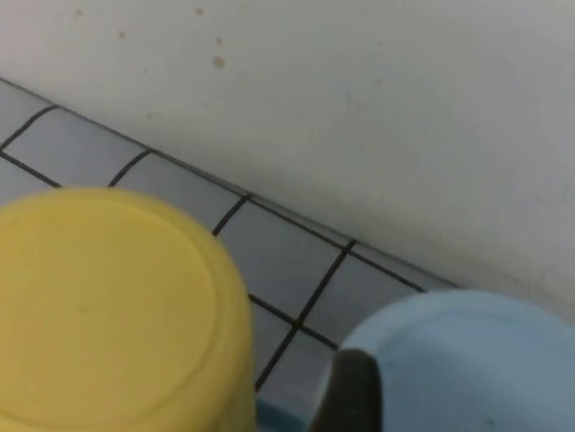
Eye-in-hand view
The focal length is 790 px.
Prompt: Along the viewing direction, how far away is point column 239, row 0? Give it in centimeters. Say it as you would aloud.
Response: twenty-five centimetres

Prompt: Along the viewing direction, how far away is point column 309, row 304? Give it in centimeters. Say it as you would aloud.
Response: thirty centimetres

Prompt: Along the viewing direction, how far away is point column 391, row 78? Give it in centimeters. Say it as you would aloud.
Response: twenty-four centimetres

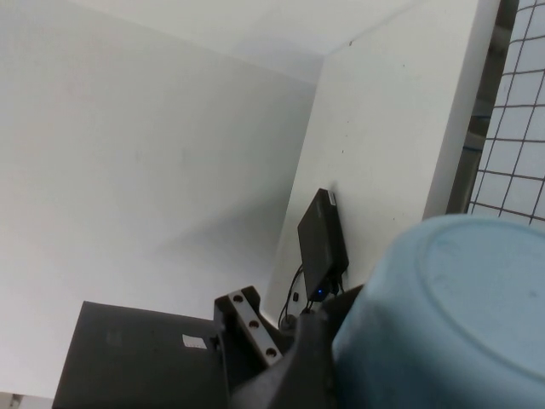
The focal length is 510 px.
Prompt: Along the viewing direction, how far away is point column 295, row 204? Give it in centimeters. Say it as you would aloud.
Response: one hundred fourteen centimetres

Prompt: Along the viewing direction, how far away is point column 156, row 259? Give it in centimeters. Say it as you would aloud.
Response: one hundred fourteen centimetres

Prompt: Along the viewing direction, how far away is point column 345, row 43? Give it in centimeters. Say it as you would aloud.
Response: one hundred two centimetres

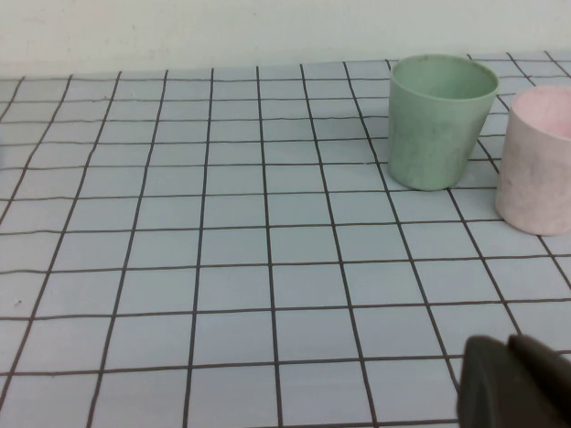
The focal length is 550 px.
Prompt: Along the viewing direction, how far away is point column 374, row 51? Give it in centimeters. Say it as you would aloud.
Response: fifty-six centimetres

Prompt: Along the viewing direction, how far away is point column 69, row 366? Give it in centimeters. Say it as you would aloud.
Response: twenty-eight centimetres

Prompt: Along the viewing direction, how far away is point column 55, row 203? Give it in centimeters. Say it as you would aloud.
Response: thirty-eight centimetres

